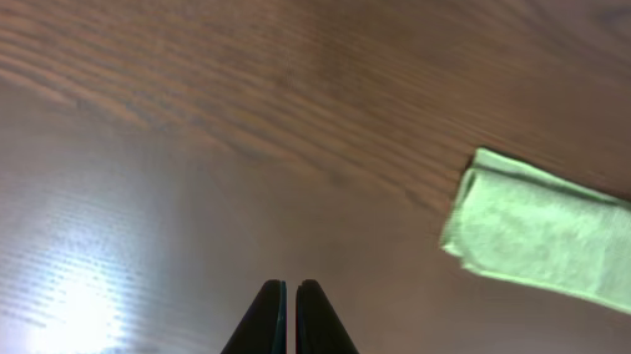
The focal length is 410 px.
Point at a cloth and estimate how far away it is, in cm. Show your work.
Position in the image: (539, 232)
Opposite edges: (560, 292), (595, 192)
Apparent span = √((595 - 560)² + (292 - 192)²) = 106 px
True span ≈ 11.4 cm
Distance = focal length · true span / apparent span = 410 · 11.4 / 106 = 44.1 cm
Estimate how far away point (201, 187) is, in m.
0.348
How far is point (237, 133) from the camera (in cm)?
35.1
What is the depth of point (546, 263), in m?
0.425
